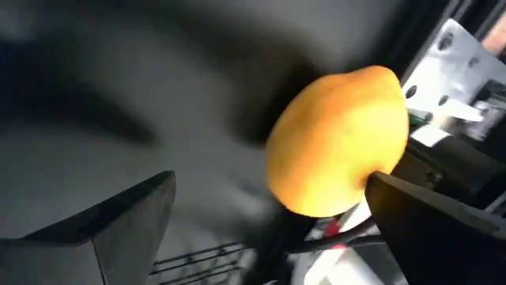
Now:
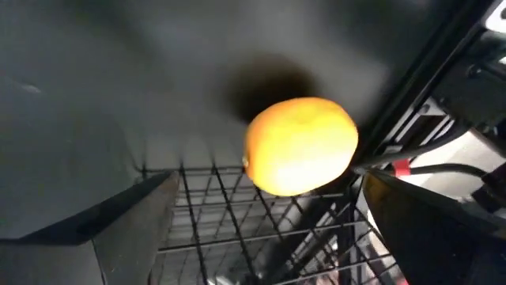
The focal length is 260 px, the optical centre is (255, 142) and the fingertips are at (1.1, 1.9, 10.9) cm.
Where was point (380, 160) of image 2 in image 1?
[313, 249]
